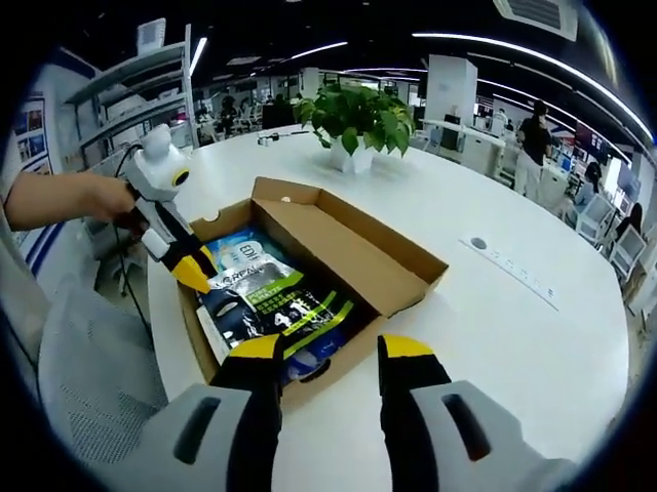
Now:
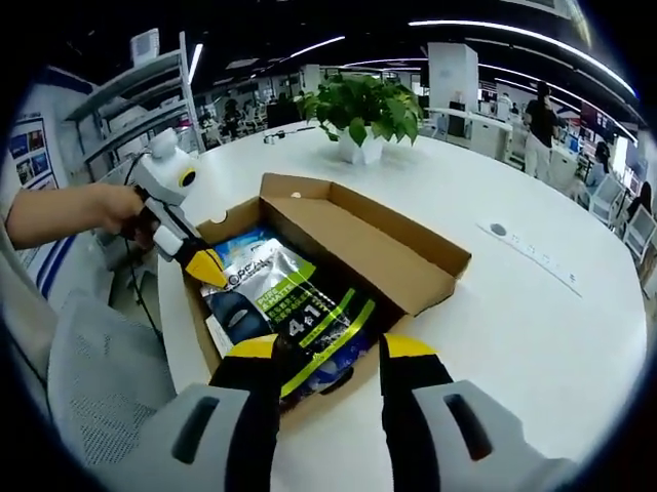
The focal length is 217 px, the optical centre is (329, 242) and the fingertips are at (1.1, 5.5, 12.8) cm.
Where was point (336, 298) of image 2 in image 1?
[320, 298]
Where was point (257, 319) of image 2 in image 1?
[245, 310]
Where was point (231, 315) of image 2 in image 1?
[221, 306]
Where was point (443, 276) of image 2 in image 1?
[420, 283]
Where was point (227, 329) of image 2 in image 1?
[215, 318]
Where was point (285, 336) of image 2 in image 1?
[271, 326]
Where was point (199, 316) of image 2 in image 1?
[191, 307]
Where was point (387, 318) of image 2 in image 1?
[363, 318]
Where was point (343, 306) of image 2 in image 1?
[325, 306]
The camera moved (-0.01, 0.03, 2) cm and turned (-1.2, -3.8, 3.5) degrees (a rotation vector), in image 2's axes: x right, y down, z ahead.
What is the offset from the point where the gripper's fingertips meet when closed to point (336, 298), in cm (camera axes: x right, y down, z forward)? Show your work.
Match in image 1: (320, 298)
Lens distortion: small
Corrected for the turn = (320, 298) rotated by (1.2, 3.8, -3.5) degrees = (338, 293)
Disparity in y = 293 - 298 = -5 px, too small to triangulate
Depth ≈ 20.2 cm
Right of the camera = (x - centre x) · depth / focal length = (336 - 329) · 20.2 / 217 = 0.7 cm
Down from the camera = (y - centre y) · depth / focal length = (298 - 242) · 20.2 / 217 = 5.2 cm
From the fingertips = (right, down, depth) - fingertips = (0.7, 5.2, 20.2) - (1.1, 5.5, 12.8) = (-0.4, -0.3, 7.4) cm
Between the fingers? no
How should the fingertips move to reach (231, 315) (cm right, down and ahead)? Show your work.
Match in image 1: (221, 306)
Lens distortion: too large to triangulate
Depth ≈ 19.1 cm
Right of the camera ≈ -9.8 cm
Down from the camera ≈ 7.2 cm
From the fingertips = (right, down, depth) - fingertips = (-9.8, 7.2, 19.1) - (1.1, 5.5, 12.8) = (-10.9, 1.7, 6.3) cm
Between the fingers? no
